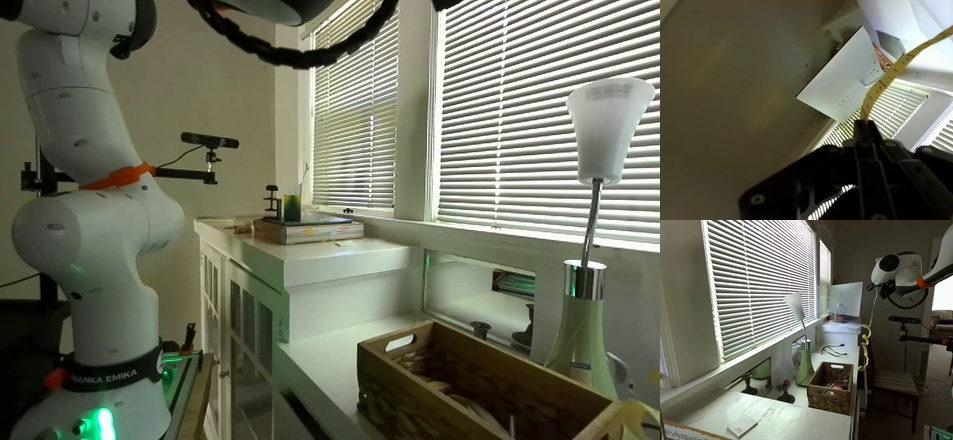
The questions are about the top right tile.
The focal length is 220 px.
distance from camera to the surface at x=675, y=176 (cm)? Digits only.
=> 183.0
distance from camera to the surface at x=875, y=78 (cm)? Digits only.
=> 108.5
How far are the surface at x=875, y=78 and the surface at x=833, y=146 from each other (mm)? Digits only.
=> 1033
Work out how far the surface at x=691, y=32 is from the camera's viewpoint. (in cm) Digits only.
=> 161.8
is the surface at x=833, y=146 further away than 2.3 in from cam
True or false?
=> true
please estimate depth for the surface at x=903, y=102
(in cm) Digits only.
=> 106.4
